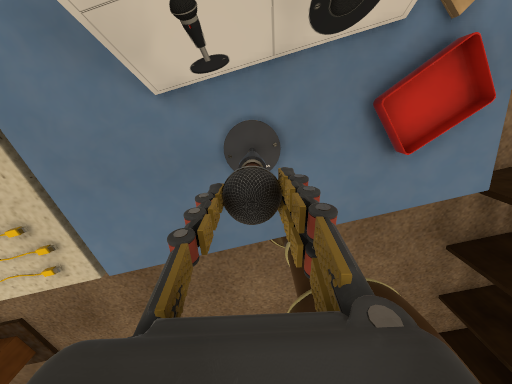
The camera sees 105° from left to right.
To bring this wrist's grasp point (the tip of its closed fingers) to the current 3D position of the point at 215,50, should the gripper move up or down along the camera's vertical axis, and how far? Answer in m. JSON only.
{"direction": "up", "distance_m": 0.210}

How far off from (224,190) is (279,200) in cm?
4.7

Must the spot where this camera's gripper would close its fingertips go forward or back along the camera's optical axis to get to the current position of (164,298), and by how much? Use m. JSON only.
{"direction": "back", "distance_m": 0.097}

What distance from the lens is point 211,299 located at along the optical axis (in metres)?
1.67

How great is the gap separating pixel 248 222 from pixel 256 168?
0.04 metres

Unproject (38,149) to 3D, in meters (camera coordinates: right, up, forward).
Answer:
(-0.417, 0.081, 0.375)

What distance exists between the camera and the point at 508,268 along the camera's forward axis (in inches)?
48.35

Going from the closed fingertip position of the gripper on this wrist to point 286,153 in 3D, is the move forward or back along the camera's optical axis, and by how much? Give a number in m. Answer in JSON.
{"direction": "forward", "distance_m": 0.219}

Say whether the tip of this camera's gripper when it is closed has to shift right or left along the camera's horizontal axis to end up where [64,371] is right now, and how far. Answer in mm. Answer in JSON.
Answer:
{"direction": "left", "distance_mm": 34}

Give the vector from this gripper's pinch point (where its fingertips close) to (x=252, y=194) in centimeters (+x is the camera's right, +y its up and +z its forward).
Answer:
(0.1, 0.5, -2.0)

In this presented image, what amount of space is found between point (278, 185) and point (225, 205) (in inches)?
1.88

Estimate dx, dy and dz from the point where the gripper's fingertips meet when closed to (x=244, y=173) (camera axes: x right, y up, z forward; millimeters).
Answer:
(-6, 22, -11)

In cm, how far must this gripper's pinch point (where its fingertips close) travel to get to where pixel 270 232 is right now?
30.7

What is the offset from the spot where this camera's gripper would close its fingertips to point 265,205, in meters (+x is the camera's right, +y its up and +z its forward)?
(0.011, -0.004, -0.016)

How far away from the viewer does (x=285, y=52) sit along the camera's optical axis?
31.4 centimetres

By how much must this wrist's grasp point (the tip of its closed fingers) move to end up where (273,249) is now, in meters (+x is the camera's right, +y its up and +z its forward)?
(0.135, -0.426, 1.306)

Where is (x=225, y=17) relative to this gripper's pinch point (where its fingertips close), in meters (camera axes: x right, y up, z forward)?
(-0.034, 0.220, 0.071)

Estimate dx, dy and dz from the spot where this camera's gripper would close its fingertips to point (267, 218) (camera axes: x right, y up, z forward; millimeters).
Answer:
(13, -15, -6)

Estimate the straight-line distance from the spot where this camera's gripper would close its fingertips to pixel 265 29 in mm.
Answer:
250

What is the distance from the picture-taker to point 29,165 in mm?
387
